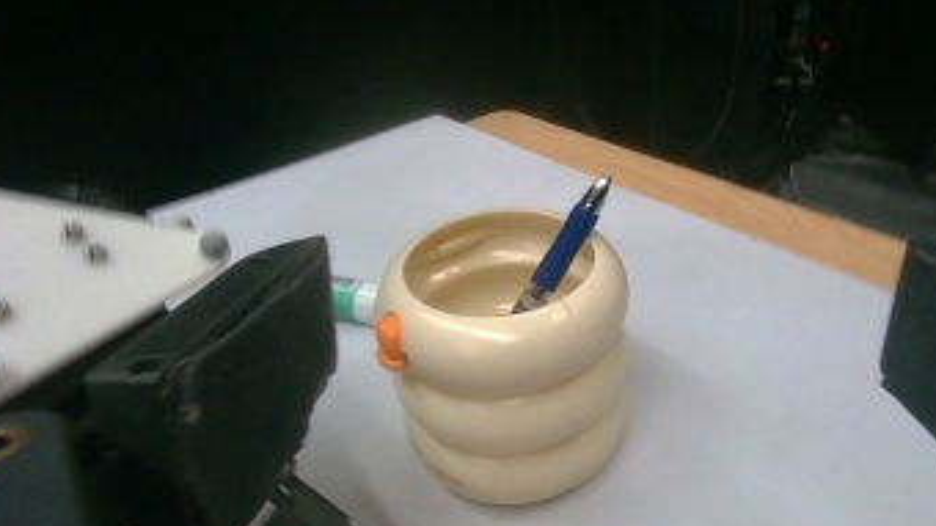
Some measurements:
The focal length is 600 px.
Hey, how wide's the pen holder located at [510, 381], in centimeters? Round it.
10 centimeters
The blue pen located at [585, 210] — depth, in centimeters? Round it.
24 centimeters
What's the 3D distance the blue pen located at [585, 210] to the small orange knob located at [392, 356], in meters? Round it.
0.09 meters
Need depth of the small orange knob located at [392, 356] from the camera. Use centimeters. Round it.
22 centimeters
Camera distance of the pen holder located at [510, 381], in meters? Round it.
0.21 meters
